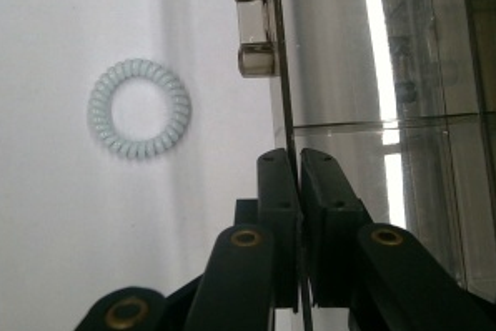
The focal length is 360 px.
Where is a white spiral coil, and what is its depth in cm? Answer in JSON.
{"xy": [137, 67], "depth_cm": 19.5}
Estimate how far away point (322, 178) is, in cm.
9.1
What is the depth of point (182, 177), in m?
0.20
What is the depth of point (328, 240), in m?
0.08
